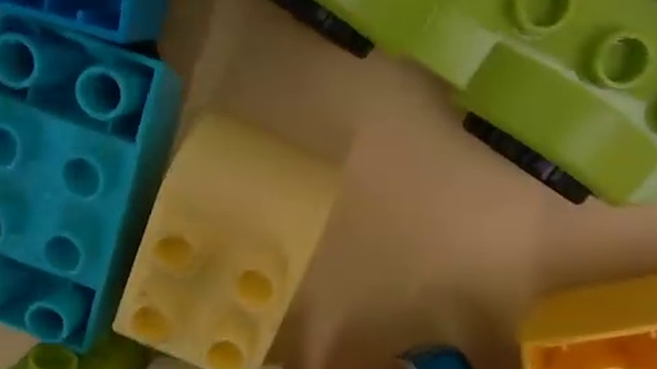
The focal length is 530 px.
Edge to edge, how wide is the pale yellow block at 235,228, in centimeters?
Best guess: 3.2 centimeters.
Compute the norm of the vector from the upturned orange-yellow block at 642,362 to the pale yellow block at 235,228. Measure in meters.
About 0.089 meters apart.
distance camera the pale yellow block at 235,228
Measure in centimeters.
10.5 centimeters, roughly.
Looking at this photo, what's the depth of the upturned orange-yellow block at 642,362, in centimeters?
Approximately 11.0 centimeters.
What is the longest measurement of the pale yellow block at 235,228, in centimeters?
Somewhere around 5.0 centimeters.
